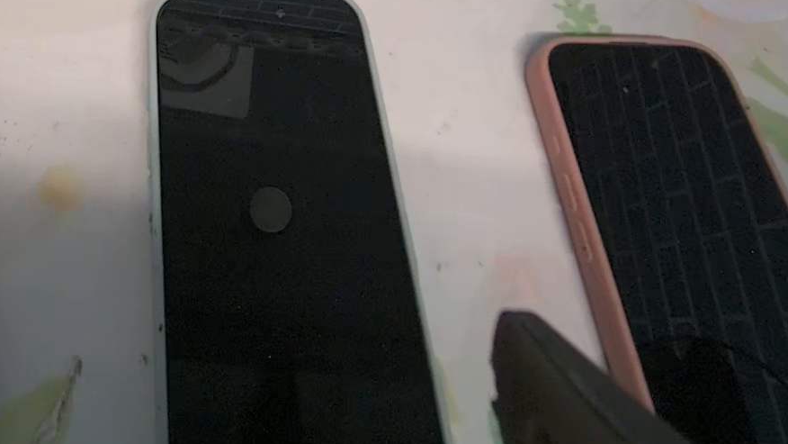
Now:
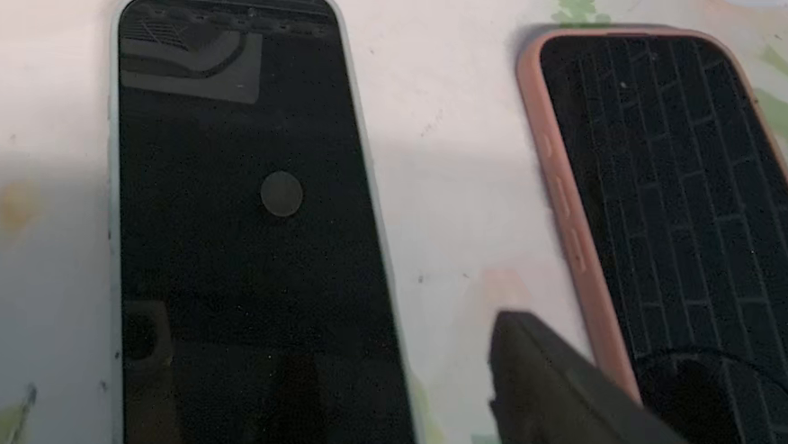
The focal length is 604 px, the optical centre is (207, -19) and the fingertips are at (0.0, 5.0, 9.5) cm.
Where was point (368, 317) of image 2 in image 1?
[392, 300]
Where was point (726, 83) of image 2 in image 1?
[721, 91]
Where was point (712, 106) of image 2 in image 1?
[708, 112]
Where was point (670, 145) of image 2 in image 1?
[670, 147]
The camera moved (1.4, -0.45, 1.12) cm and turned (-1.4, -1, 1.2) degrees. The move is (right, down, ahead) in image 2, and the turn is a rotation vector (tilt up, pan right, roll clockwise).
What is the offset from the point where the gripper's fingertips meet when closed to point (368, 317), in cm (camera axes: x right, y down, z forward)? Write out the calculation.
In image 1: (392, 300)
Lens distortion: small
Corrected for the turn = (392, 300) rotated by (1.4, 1, -1.2) degrees = (408, 279)
Disparity in x = 408 - 368 = 40 px
Pixels from centre = 408 - 207 = 201 px
Depth = (focal length * move right - pixels from centre * move ahead) / disparity = (604 * 1.4 - 201 * 1.12) / 40 = (845.6 - 225.12) / 40 = 620.48 / 40 = 15.5 cm
Right of the camera: about 4.1 cm
Down from the camera: about 8.0 cm
From the fingertips = (right, down, depth) - fingertips = (4.1, 8.0, 15.5) - (0.0, 5.0, 9.5) = (4.1, 3.0, 6.0) cm
If I closed now, would that point be between the fingertips? no
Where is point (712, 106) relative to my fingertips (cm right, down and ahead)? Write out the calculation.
In image 1: (708, 112)
Lens distortion: small, but non-square pixels can throw off triangulation
Estimated depth: about 18.9 cm
Right of the camera: about 15.9 cm
Down from the camera: about 3.6 cm
From the fingertips = (right, down, depth) - fingertips = (15.9, 3.6, 18.9) - (0.0, 5.0, 9.5) = (15.9, -1.4, 9.4) cm
If I closed now, would that point be between the fingertips? no
